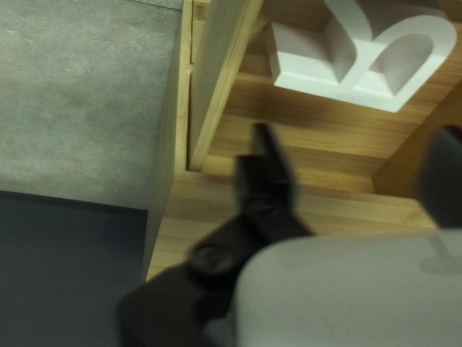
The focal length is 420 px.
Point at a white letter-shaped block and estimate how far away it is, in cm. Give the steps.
Position in the image: (364, 63)
Edges: (270, 23), (444, 60)
Size in the image = √((444 − 270)² + (60 − 23)²) = 178 px
Real size ≈ 7.8 cm
Distance = focal length × real size ÷ size in the image = 420 × 7.8 ÷ 178 = 18.4 cm
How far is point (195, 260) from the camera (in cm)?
10.1
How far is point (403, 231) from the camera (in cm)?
23.0
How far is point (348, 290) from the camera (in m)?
0.07
